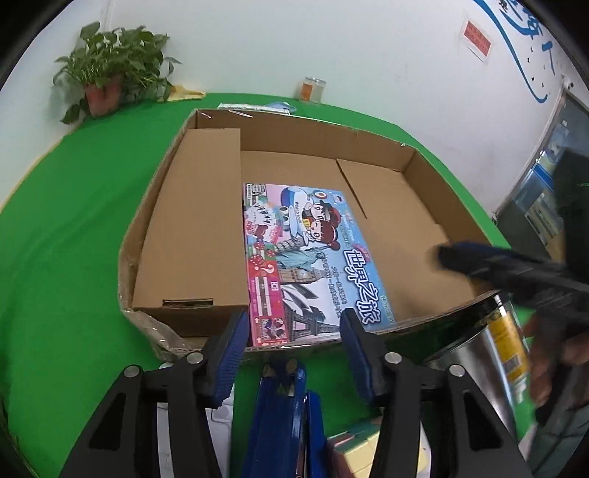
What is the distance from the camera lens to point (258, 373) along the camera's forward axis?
189 millimetres

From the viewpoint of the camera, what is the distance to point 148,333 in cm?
12.3

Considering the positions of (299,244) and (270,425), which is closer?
(270,425)

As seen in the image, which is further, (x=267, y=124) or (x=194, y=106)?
(x=194, y=106)

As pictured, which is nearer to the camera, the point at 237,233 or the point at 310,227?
the point at 237,233

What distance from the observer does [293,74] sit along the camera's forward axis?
2.214 ft

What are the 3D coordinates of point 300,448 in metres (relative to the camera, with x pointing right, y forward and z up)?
(0.004, 0.115, -0.136)

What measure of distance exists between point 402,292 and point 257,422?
226 millimetres

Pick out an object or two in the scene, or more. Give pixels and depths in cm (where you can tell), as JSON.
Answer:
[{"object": "shiny metal can", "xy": [479, 353]}, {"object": "colourful printed game box", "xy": [313, 261], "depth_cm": 23.4}, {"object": "big open cardboard carton", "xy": [434, 191], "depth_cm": 36.9}, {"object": "long plain carton", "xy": [191, 228], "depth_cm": 18.2}, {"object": "green desk", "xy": [63, 257]}]

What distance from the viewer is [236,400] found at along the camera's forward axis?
0.556ft

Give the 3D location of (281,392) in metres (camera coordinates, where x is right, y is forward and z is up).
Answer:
(-0.010, 0.151, -0.106)

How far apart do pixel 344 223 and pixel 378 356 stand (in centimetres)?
21.9

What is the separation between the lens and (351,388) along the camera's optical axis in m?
0.196

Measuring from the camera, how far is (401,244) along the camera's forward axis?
32.9 centimetres

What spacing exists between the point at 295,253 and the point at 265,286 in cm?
5.1

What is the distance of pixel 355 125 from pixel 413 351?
756mm

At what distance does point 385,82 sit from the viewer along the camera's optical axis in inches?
28.62

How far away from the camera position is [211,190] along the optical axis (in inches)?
8.56
